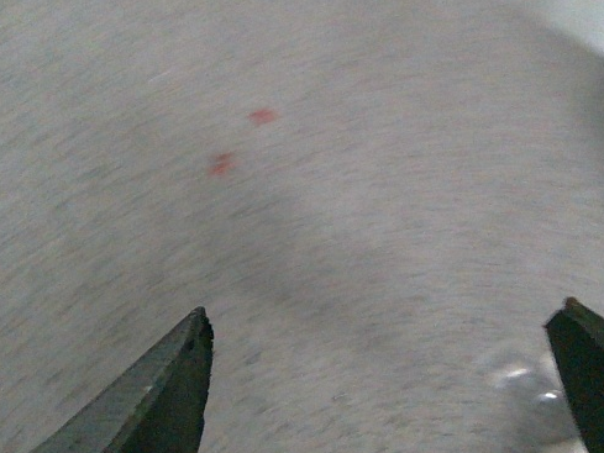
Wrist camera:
**Question:** Give me the depth of the surface at x=24, y=440. In centimeters, please.
**Answer:** 17.4

**Question:** Quick check: how far is the surface at x=552, y=138 from the surface at x=24, y=440? In centimeters, please.
**Answer:** 35.7

**Question:** If I'm looking through this camera, how far away is the surface at x=479, y=78? In centimeters, please.
**Answer:** 37.1

**Question:** Determine whether the surface at x=552, y=138 is positioned at a distance of less than 60 centimetres from the camera.
**Answer:** yes

**Question:** Tell me the distance between the surface at x=166, y=443 and the surface at x=511, y=103. In centimeters, please.
**Answer:** 35.8

**Question:** What's the distance from my viewpoint to the surface at x=0, y=151? In centimeters, please.
**Answer:** 23.3

**Question:** Does the surface at x=511, y=103 appear deeper in the image than the surface at x=166, y=443?
**Answer:** yes

